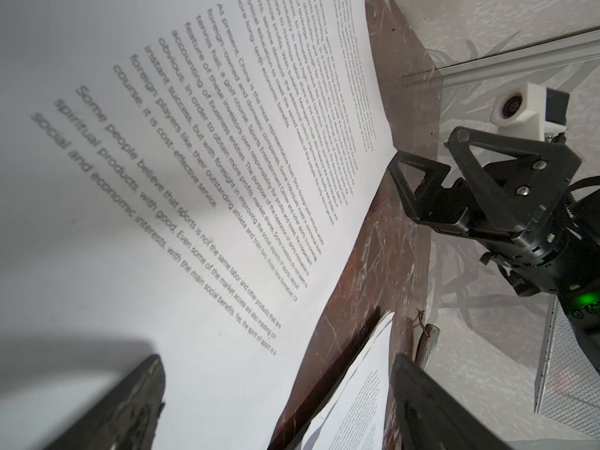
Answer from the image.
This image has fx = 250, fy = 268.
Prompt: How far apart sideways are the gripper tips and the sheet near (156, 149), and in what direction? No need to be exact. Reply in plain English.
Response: The lateral move that lines the hand up with the sheet near (156, 149) is 4 centimeters left.

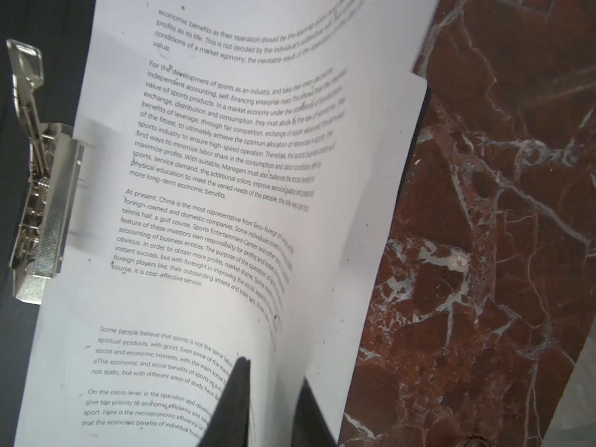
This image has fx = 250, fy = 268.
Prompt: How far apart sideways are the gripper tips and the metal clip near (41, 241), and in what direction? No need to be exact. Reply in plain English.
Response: The lateral move that lines the hand up with the metal clip near (41, 241) is 11 centimeters left.

